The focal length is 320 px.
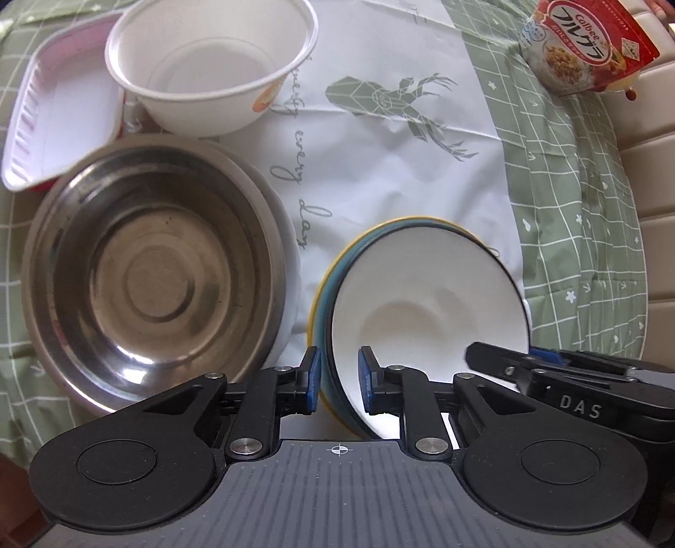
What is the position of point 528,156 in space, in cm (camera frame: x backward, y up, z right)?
(-33.2, 15.7, 24.6)

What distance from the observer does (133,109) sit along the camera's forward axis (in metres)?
0.195

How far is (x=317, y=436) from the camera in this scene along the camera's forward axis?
211 mm

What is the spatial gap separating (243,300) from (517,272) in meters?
0.275

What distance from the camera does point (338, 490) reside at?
0.157 feet

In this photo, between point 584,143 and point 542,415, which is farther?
point 584,143

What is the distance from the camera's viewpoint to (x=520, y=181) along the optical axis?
0.321 meters

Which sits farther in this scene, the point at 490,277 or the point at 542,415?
the point at 490,277

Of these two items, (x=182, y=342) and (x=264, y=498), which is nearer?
(x=264, y=498)

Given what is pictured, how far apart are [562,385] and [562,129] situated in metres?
0.458

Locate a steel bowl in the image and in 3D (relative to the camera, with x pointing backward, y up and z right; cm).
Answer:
(156, 278), at (-19.6, 0.0, -12.7)

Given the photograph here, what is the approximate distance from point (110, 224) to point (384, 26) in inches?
13.85

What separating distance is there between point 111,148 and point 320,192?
0.158 metres

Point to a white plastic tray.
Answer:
(63, 127)

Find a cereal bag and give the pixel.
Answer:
[587,47]

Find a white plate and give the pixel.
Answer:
(291,253)

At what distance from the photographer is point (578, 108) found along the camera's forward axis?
0.413 meters

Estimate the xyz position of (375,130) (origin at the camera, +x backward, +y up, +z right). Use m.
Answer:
(-0.262, 0.133, 0.034)

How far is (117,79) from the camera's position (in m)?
0.124

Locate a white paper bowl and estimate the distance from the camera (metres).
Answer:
(211, 72), 0.217 metres

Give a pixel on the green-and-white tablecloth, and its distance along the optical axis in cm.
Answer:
[422, 169], 27.4 cm

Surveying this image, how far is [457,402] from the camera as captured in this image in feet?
0.288

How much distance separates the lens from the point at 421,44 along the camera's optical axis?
0.295 m
